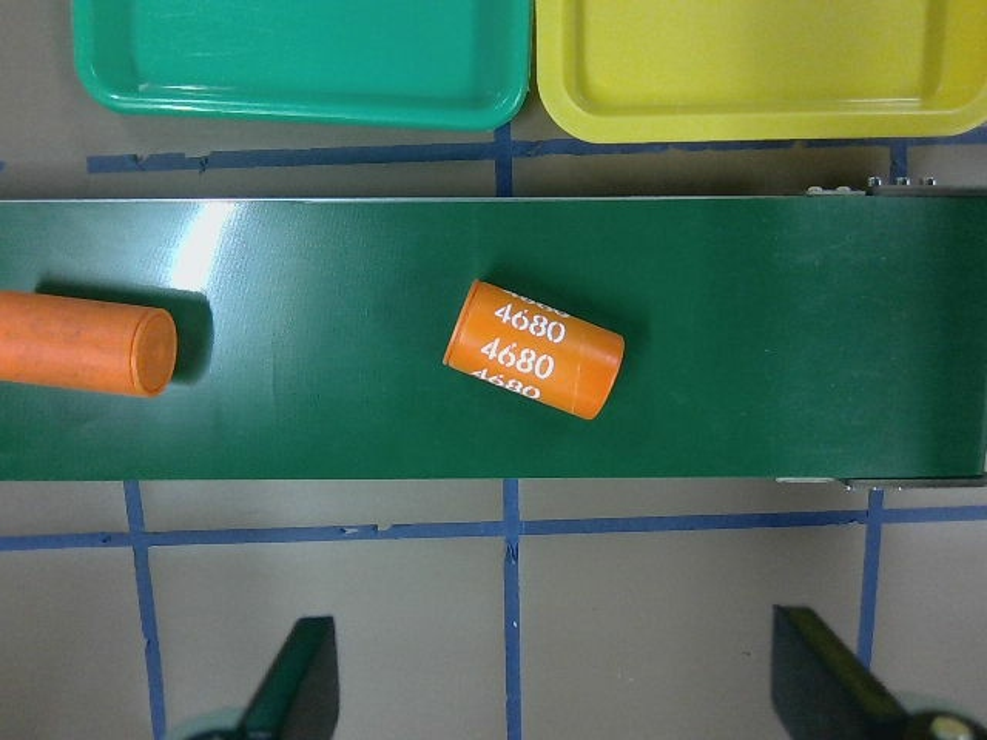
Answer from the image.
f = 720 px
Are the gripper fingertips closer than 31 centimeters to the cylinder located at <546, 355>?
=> Yep
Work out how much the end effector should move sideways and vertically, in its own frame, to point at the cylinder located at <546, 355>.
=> 1.2 centimeters to the right, 4.4 centimeters up
